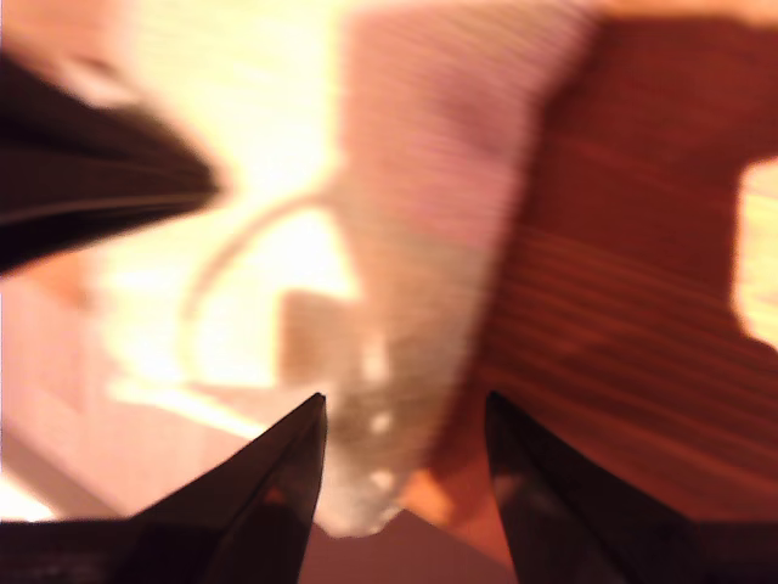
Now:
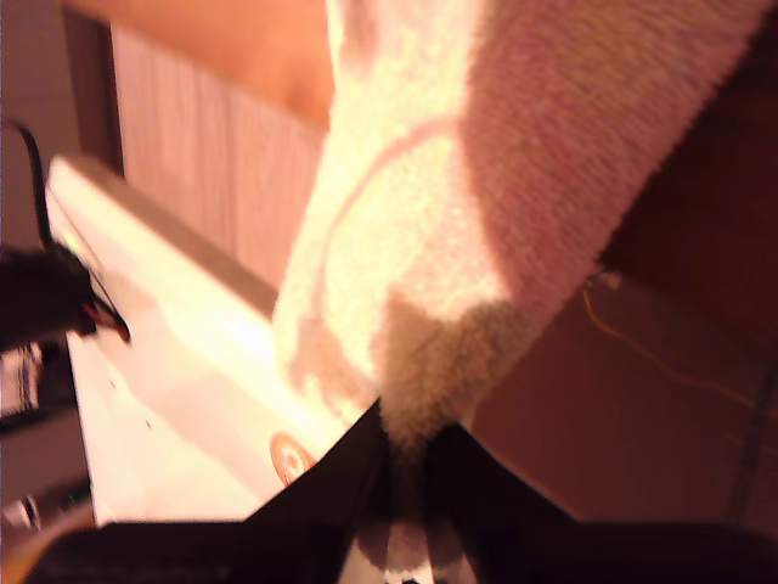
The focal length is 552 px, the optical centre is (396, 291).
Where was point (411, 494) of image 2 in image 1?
moved
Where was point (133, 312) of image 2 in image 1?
out of view
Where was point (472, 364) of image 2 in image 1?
moved
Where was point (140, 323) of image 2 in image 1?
out of view
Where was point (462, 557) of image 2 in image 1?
on the gripper
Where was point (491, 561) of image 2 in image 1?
on the gripper
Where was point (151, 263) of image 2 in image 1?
out of view
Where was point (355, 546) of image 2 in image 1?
on the gripper
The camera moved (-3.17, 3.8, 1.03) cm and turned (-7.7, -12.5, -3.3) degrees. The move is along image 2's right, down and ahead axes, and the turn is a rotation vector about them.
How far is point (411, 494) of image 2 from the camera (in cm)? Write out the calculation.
Match in image 1: it moved, so can't triangulate
Estimated depth ≈ 10.3 cm
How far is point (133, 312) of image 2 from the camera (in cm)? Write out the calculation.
Match in image 1: out of view, so can't triangulate
Estimated depth ≈ 37.2 cm
